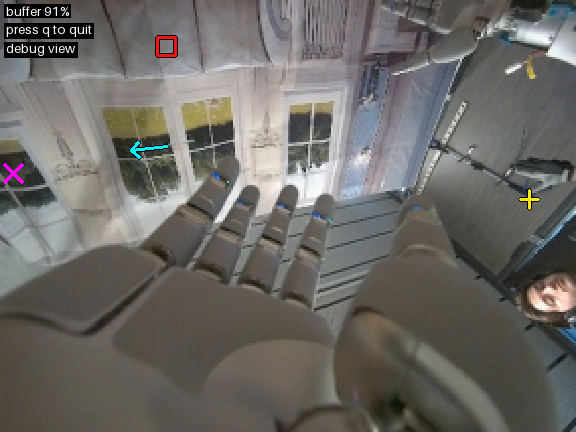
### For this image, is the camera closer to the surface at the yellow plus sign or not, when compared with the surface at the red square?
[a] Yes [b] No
b

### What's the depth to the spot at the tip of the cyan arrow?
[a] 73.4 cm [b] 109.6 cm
a

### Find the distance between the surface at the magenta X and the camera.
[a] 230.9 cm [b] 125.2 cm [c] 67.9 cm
c

